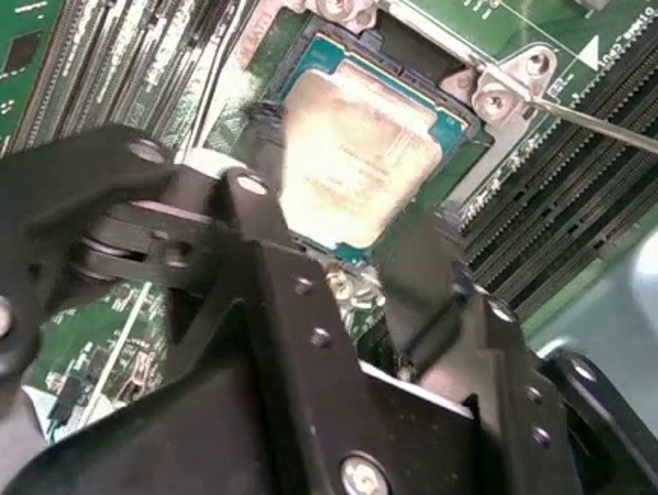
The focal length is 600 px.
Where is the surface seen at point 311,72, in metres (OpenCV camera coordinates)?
(-0.004, -0.042, 0.143)

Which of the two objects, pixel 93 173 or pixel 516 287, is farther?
pixel 516 287

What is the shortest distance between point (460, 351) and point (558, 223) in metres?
0.08

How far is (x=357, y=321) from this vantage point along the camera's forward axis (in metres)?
0.20

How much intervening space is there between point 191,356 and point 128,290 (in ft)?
0.36

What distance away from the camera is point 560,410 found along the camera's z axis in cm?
9.8

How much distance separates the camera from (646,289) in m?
0.17

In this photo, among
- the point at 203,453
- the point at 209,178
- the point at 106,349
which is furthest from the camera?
the point at 106,349

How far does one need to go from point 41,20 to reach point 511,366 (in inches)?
4.76

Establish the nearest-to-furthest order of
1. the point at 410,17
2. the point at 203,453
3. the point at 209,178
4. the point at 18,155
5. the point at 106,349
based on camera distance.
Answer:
the point at 203,453 < the point at 18,155 < the point at 209,178 < the point at 410,17 < the point at 106,349

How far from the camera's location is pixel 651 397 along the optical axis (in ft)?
0.52

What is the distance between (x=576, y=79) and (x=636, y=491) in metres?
0.10

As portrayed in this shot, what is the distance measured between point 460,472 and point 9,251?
64 millimetres

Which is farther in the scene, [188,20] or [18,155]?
[188,20]

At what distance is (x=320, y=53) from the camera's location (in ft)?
0.47

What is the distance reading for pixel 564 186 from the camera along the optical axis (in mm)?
164

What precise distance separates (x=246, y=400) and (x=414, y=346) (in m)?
0.07

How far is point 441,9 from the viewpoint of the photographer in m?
0.14

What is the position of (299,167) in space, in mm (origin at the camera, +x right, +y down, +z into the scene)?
(-8, -21, 157)

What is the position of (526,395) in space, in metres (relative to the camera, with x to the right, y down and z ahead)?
(0.031, 0.023, 0.095)

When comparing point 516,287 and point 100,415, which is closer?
point 516,287

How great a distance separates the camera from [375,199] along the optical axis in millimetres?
163

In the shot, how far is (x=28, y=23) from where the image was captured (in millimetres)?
125
